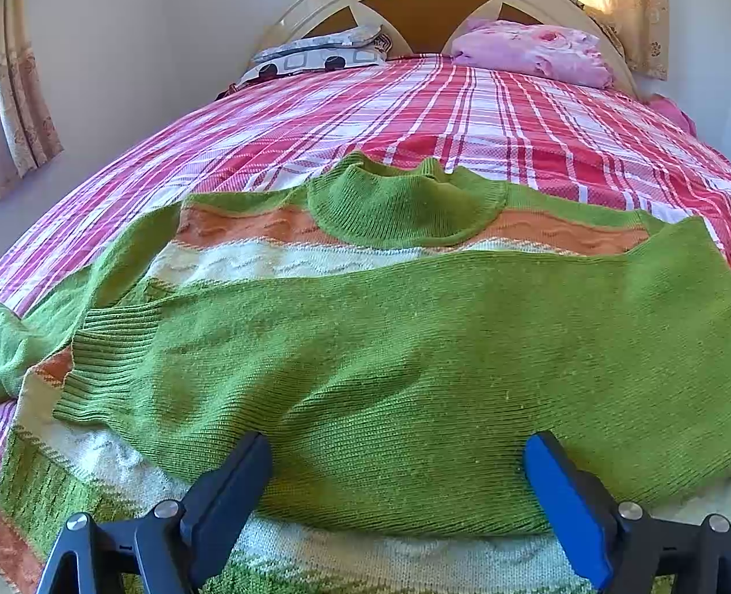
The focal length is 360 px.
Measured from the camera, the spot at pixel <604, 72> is 776 millimeters away.
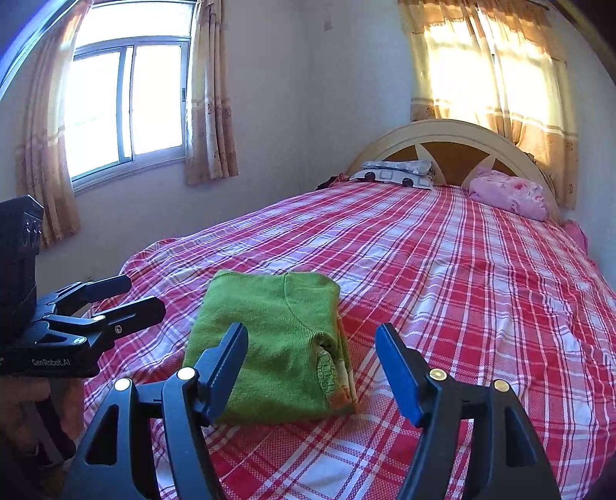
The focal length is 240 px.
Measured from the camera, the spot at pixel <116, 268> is 1077 millimeters away.
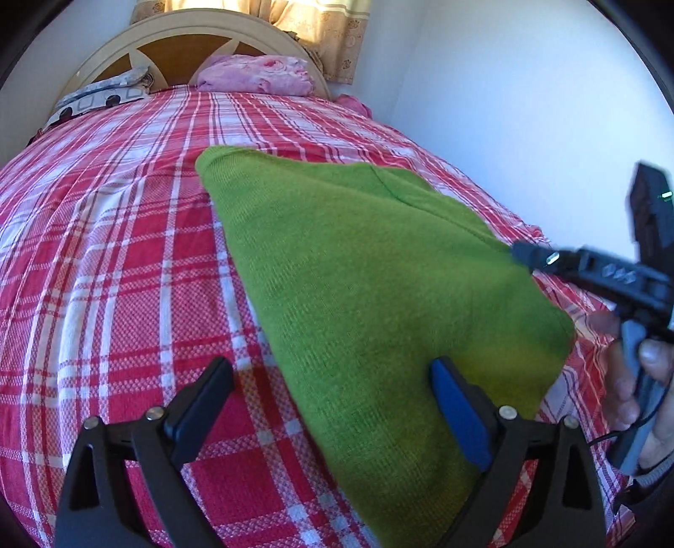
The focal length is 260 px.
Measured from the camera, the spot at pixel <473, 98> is 1083 millimeters away.
